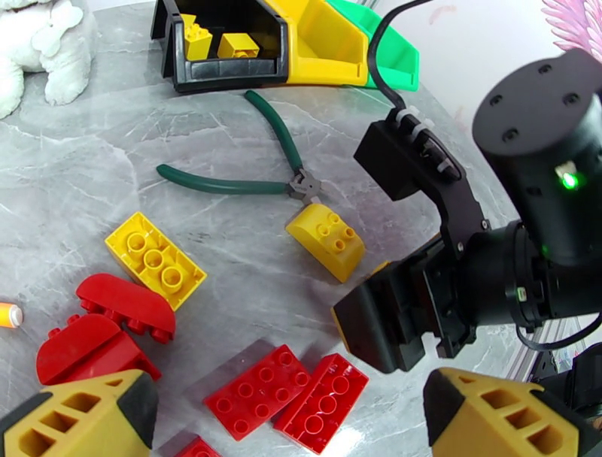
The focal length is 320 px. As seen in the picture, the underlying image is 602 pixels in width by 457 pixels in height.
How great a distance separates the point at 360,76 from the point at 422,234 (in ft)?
0.680

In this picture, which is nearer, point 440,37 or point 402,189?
point 402,189

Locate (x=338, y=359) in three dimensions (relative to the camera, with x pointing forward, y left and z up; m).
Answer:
(0.195, -0.030, -0.081)

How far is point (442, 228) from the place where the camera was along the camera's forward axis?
156mm

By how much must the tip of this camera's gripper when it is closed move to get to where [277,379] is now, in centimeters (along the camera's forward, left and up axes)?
(8.8, 1.2, -3.9)

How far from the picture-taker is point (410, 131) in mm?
173

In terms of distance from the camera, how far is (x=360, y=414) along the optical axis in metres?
0.203

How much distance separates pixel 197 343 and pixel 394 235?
0.668ft

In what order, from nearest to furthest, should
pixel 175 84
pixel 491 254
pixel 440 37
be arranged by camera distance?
pixel 491 254 → pixel 175 84 → pixel 440 37

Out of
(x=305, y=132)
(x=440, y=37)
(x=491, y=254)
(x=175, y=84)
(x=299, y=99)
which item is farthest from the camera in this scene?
(x=440, y=37)

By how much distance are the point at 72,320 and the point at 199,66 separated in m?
0.230

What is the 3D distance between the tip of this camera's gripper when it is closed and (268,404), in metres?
0.094

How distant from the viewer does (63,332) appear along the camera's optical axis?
130mm

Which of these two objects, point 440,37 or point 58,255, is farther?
point 440,37

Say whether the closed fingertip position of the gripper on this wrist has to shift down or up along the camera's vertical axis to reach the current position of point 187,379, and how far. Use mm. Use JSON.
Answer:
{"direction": "down", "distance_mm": 42}

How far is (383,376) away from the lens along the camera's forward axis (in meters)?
0.223

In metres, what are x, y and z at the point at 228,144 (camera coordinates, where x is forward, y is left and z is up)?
(0.270, 0.057, 0.081)

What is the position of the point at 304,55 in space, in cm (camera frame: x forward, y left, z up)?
(39.2, -1.7, 25.5)

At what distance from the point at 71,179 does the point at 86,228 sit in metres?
0.049

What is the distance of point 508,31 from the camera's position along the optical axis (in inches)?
14.70

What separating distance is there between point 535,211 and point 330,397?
15.8 cm

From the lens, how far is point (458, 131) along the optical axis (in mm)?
478

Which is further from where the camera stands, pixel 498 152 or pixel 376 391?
pixel 376 391

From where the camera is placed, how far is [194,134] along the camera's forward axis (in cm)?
26.2

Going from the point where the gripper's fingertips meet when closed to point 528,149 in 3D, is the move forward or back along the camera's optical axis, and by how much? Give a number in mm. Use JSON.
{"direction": "back", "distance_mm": 18}

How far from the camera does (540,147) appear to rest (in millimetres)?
68

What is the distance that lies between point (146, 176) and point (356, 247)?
17.5cm
